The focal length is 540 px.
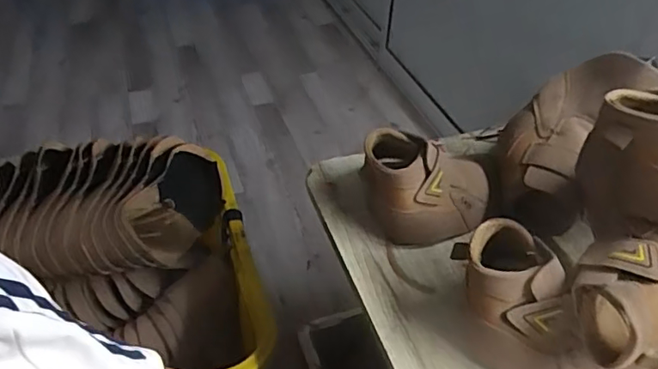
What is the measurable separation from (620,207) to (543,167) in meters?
0.160

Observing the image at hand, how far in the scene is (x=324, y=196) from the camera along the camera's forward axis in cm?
76.1

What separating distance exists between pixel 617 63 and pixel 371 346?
1.816 ft

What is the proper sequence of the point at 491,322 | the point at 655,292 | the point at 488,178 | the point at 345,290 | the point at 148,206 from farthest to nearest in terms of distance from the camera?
the point at 345,290
the point at 148,206
the point at 488,178
the point at 491,322
the point at 655,292

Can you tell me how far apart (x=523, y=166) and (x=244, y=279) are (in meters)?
0.475

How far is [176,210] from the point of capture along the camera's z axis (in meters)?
0.955

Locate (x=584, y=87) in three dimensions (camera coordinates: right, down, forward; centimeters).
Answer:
(31.9, -12.2, 68.0)

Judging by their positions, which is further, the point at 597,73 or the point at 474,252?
the point at 597,73

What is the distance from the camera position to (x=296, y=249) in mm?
1532

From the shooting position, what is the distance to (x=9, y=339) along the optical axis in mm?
220

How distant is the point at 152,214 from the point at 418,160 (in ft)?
1.642

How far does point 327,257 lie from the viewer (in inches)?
58.04

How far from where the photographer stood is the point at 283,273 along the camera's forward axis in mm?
1477

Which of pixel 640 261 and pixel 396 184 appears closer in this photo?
pixel 640 261

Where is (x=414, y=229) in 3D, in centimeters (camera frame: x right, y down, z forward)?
(10.7, 5.6, 68.0)

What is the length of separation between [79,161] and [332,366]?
0.554m

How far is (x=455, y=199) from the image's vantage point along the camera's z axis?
0.703 m

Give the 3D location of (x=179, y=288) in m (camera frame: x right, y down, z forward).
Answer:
(-0.258, 0.180, 0.939)

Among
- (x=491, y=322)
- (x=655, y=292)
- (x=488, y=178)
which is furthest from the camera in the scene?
(x=488, y=178)

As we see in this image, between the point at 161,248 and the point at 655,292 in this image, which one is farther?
the point at 161,248

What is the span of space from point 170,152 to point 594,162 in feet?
2.070

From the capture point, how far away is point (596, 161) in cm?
54.8

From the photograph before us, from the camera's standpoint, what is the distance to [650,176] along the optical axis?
0.492m
